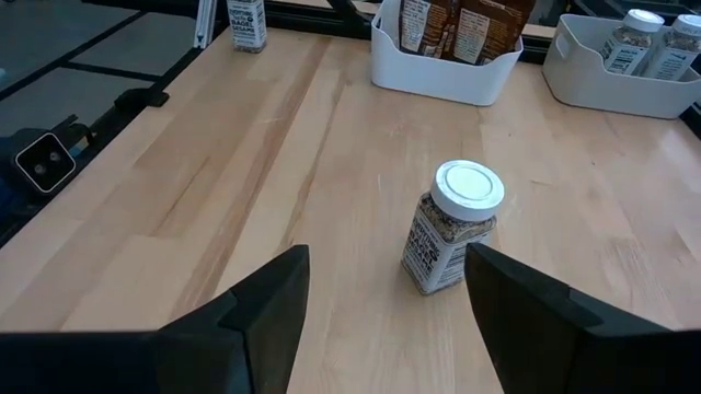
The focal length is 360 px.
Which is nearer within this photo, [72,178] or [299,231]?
[299,231]

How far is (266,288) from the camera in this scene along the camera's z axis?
0.075 meters

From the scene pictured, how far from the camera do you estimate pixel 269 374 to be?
0.072m

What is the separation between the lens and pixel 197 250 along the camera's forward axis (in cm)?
30.2

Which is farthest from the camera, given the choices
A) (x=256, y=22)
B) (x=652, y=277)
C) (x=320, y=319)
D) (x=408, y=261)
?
(x=256, y=22)

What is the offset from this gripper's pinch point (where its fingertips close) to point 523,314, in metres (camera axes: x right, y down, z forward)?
(0.026, 0.006, -0.034)

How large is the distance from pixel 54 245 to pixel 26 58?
263.9 centimetres

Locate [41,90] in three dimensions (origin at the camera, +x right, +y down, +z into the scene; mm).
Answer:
(-1679, -587, 1895)

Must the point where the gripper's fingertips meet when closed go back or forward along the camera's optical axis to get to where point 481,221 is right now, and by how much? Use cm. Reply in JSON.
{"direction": "forward", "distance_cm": 12.1}

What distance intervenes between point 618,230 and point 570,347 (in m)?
0.369

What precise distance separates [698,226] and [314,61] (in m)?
0.513

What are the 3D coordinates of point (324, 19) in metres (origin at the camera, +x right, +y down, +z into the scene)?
(-0.046, -0.314, 0.616)

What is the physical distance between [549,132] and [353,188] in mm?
285

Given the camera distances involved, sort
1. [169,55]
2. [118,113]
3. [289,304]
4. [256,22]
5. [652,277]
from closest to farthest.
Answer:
1. [289,304]
2. [652,277]
3. [118,113]
4. [256,22]
5. [169,55]

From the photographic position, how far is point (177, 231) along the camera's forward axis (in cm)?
31.3

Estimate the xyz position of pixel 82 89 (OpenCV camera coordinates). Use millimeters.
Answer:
(-1482, -604, 1932)

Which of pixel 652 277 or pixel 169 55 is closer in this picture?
pixel 652 277

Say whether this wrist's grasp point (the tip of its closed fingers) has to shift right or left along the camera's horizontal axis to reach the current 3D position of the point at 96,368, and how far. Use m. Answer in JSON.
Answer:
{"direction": "left", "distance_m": 0.037}

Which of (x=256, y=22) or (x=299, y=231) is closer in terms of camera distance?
(x=299, y=231)

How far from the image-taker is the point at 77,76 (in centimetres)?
202.3

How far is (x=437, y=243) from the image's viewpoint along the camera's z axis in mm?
242

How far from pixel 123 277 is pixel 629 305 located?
41.6 cm

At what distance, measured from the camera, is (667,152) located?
17.63 inches

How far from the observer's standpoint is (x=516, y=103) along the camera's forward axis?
50.5 centimetres

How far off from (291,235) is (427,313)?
13.4 centimetres

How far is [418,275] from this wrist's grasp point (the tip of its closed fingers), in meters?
0.183

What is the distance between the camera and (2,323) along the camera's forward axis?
24.9cm
